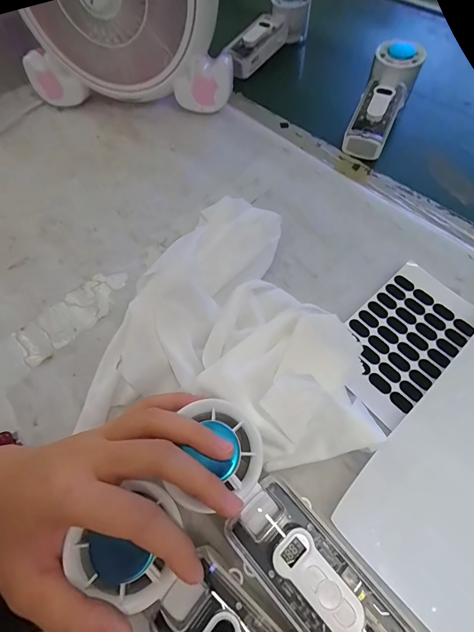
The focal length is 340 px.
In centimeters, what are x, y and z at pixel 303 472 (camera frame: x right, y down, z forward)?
(4.4, 10.4, 22.5)

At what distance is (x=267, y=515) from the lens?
18.9cm

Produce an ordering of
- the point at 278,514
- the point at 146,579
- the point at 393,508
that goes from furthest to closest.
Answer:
the point at 393,508, the point at 278,514, the point at 146,579

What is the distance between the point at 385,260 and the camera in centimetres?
31.6

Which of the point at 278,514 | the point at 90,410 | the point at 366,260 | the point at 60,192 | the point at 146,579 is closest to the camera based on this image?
the point at 146,579

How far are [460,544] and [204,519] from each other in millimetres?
157

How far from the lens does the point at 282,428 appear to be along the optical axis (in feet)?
0.718

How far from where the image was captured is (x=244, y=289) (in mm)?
276

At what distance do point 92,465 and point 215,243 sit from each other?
196 mm

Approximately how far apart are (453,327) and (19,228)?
1.351ft

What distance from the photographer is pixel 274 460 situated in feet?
0.739

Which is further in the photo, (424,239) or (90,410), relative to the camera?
(424,239)

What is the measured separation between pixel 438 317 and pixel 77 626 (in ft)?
0.997

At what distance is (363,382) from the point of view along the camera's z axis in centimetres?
25.5

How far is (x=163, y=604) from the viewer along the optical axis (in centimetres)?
17.3

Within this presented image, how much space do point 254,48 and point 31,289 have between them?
0.461 m

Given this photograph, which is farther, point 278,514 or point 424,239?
point 424,239

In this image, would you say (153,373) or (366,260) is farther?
(366,260)

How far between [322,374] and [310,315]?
0.134ft

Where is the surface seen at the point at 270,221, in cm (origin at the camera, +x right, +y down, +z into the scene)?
(3.2, -9.0, 32.1)

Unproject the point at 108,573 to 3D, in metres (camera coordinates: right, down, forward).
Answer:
(-0.062, 0.125, 0.164)

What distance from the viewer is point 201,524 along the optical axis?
21.3cm

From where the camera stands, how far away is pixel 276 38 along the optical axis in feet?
1.667
